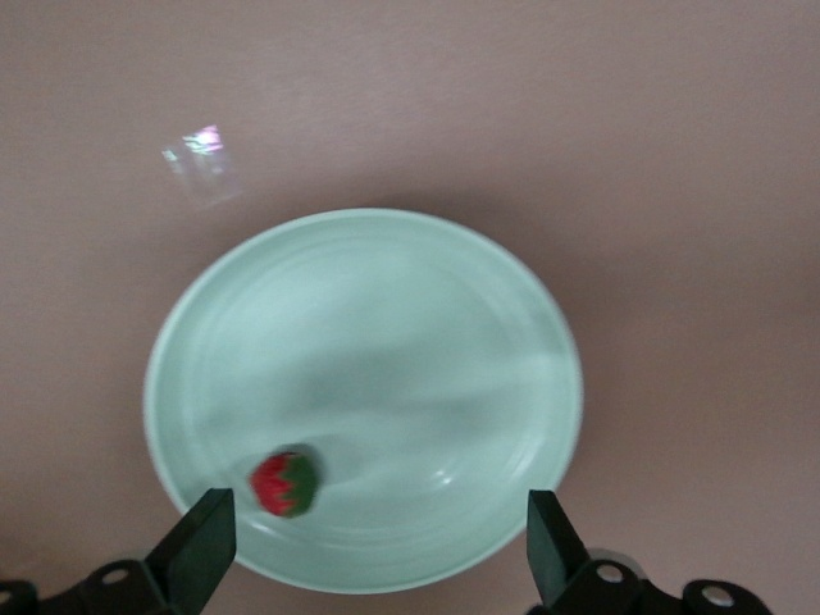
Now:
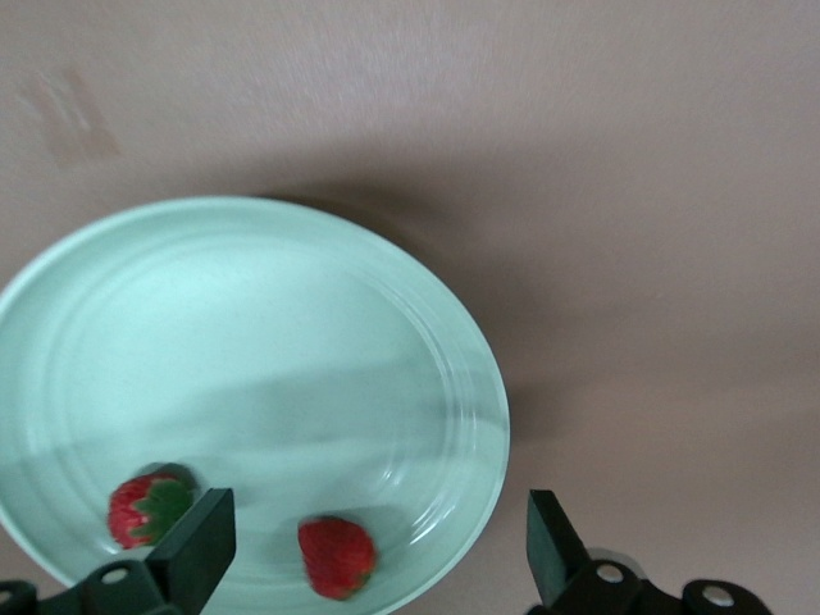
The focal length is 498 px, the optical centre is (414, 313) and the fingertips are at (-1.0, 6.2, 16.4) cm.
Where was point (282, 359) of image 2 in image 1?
[382, 342]
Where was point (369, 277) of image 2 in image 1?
[448, 262]
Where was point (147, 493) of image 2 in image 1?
[286, 466]
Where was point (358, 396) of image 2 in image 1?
[448, 361]
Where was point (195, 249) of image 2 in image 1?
[309, 258]
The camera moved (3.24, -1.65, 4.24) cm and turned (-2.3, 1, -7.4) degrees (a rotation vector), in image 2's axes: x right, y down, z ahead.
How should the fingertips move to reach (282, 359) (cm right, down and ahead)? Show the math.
In image 1: (382, 342)
Lens distortion: small
With the camera's turn undone = (382, 342) rotated by (2.3, -1, 7.4) degrees = (371, 317)
Disparity in x = 371 - 282 = 89 px
Pixels from centre = 371 - 414 = -43 px
Depth = (focal length * move right - pixels from centre * move ahead) / disparity = (498 * 3.24 - (-43) * 4.24) / 89 = (1613.52 - (-182.32)) / 89 = 1795.84 / 89 = 20.2 cm
Right of the camera = (x - centre x) * depth / focal length = (282 - 414) * 20.2 / 498 = -5.4 cm
Down from the camera = (y - centre y) * depth / focal length = (359 - 313) * 20.2 / 498 = 1.9 cm
Offset = (right, down, depth) - fingertips = (-5.4, 1.9, 20.2) - (-1.0, 6.2, 16.4) = (-4.4, -4.3, 3.8) cm
Between the fingers? no
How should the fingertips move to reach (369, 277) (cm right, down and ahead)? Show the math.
In image 1: (448, 262)
Lens distortion: small
With the camera's turn undone = (448, 262) rotated by (2.3, -1, 7.4) degrees = (447, 246)
Disparity in x = 447 - 369 = 78 px
Pixels from centre = 447 - 414 = 33 px
Depth = (focal length * move right - pixels from centre * move ahead) / disparity = (498 * 3.24 - 33 * 4.24) / 78 = (1613.52 - 139.92) / 78 = 1473.6 / 78 = 18.9 cm
Right of the camera = (x - centre x) * depth / focal length = (369 - 414) * 18.9 / 498 = -1.7 cm
Down from the camera = (y - centre y) * depth / focal length = (277 - 313) * 18.9 / 498 = -1.4 cm
Offset = (right, down, depth) - fingertips = (-1.7, -1.4, 18.9) - (-1.0, 6.2, 16.4) = (-0.7, -7.6, 2.5) cm
Between the fingers? no
